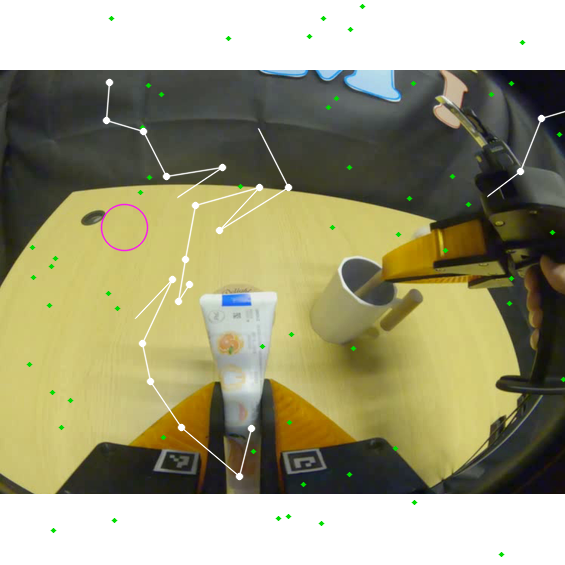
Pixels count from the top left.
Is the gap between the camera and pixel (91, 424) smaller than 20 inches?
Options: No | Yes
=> Yes
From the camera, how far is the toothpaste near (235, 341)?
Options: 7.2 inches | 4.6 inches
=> 4.6 inches
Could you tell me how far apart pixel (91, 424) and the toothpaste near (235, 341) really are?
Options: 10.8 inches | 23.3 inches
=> 10.8 inches
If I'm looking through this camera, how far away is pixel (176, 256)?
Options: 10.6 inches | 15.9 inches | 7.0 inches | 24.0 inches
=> 15.9 inches
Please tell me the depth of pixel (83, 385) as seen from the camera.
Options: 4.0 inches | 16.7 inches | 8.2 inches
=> 8.2 inches
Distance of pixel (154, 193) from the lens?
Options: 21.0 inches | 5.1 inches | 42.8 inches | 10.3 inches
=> 21.0 inches
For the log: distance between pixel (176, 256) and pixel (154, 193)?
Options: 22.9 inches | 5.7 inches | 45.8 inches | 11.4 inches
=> 11.4 inches
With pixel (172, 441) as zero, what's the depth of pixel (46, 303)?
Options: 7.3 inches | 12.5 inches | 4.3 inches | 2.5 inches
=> 7.3 inches
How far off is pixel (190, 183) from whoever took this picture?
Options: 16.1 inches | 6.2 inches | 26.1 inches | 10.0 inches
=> 26.1 inches
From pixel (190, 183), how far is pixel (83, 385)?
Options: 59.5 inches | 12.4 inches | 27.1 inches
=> 27.1 inches
